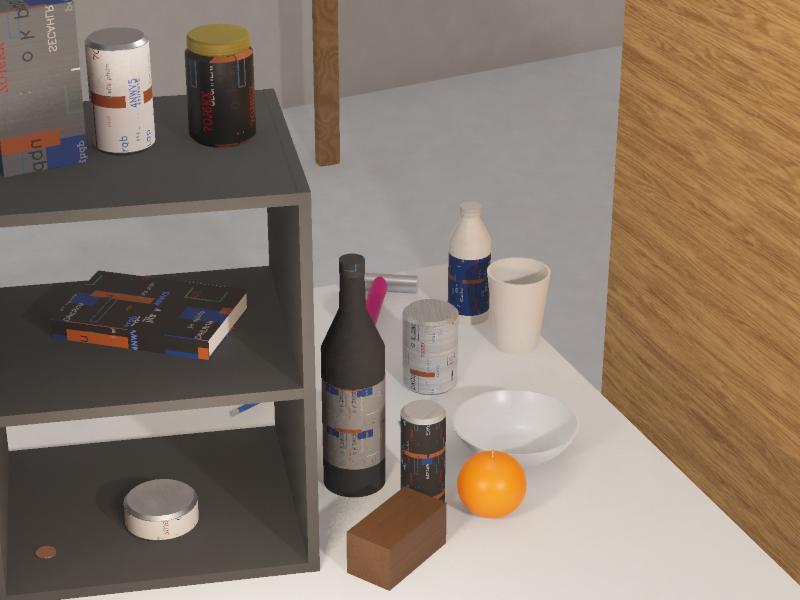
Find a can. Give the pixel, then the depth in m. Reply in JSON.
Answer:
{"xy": [161, 510], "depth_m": 2.016}

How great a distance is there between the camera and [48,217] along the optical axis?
5.708 ft

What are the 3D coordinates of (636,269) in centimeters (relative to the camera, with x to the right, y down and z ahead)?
(36.9, -4.8, 275.5)

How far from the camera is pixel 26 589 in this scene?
1941 mm

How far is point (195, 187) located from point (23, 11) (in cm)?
24.2

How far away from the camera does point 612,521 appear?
2.082 m

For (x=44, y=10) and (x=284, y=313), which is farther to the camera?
(x=284, y=313)

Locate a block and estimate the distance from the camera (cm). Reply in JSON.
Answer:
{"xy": [396, 538], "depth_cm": 195.4}

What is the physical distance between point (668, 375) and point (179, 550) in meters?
0.990

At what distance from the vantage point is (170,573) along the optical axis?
6.455 feet

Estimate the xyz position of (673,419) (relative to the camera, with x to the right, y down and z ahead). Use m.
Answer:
(0.423, 0.185, 2.730)

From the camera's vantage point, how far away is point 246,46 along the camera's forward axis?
6.075 feet

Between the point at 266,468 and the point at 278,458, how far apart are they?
2.6 cm

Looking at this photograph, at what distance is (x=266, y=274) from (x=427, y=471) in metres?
0.308

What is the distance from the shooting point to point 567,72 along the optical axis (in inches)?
206.72

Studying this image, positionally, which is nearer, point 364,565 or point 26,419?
point 26,419

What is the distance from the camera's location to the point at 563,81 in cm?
518.2

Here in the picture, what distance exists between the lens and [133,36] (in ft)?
6.020

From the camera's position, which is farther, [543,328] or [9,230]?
[9,230]
